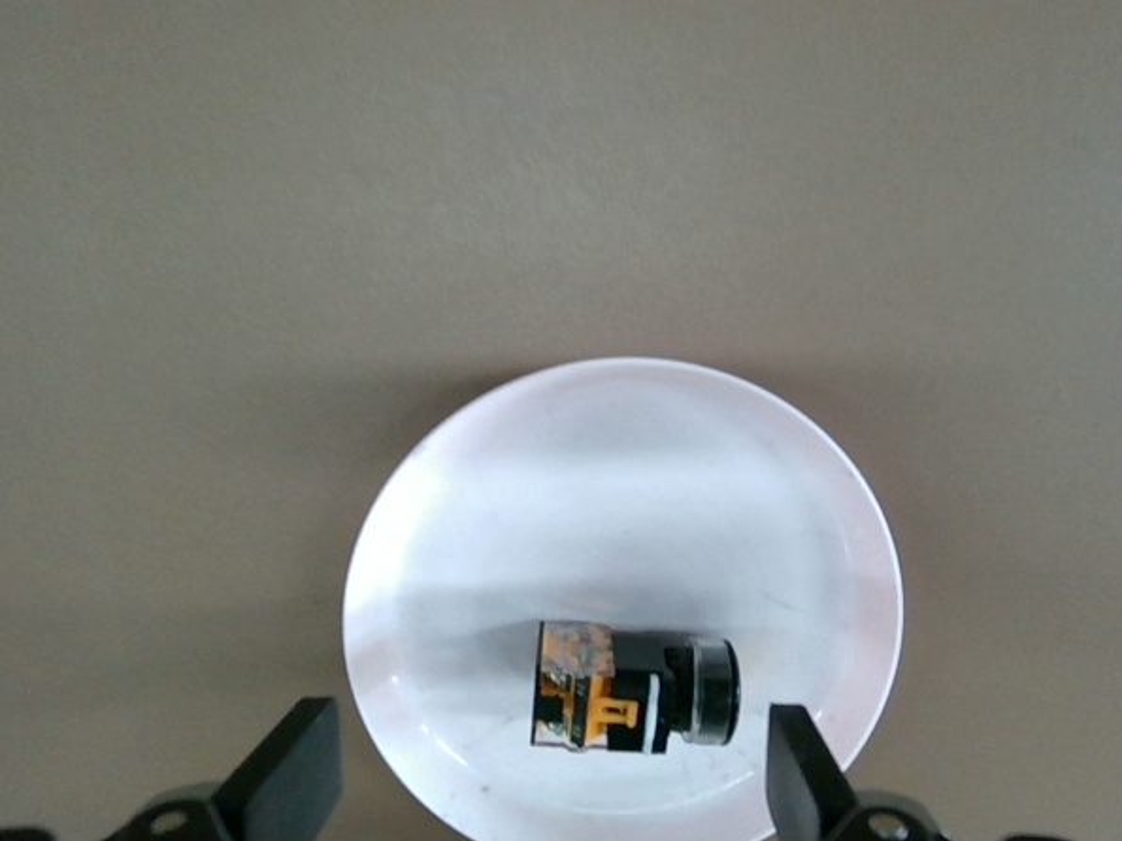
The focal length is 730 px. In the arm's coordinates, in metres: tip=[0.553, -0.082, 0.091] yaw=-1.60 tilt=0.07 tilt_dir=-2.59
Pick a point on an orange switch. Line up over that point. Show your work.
Orange switch: pixel (632, 692)
Where the gripper would land: (563, 580)
Offset right in the picture ≈ 0.022 m
Offset up in the picture ≈ -0.025 m
Picture right, in the arm's axes = (cos(yaw), sin(yaw)) = (cos(-1.60), sin(-1.60)) = (-0.029, -1.000)
Picture up, in the arm's axes = (-sin(yaw), cos(yaw)) = (1.000, -0.029)
Move = offset right * picture right + offset up * picture up = 0.022 * (-0.029, -1.000) + (-0.025) * (1.000, -0.029) = (-0.026, -0.021) m
Target = tip + move = (0.553, -0.082) + (-0.026, -0.021) = (0.527, -0.103) m
Distance to move = sqrt((-0.026)^2 + (-0.021)^2) = 0.033 m
Already lined up (within 0.02 m)? 0.033 >= 0.02, so no
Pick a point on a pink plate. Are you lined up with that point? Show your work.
Pink plate: pixel (623, 404)
Where the gripper would land: (563, 580)
Offset right in the picture ≈ 0.021 m
Offset up in the picture ≈ 0.062 m
Picture right, in the arm's axes = (cos(yaw), sin(yaw)) = (cos(-1.60), sin(-1.60)) = (-0.029, -1.000)
Picture up, in the arm's axes = (-sin(yaw), cos(yaw)) = (1.000, -0.029)
Move = offset right * picture right + offset up * picture up = 0.021 * (-0.029, -1.000) + 0.062 * (1.000, -0.029) = (0.061, -0.023) m
Target = tip + move = (0.553, -0.082) + (0.061, -0.023) = (0.614, -0.105) m
Distance to move = sqrt(0.061^2 + (-0.023)^2) = 0.065 m
Lined up (within 0.02 m)? 0.065 >= 0.02, so no
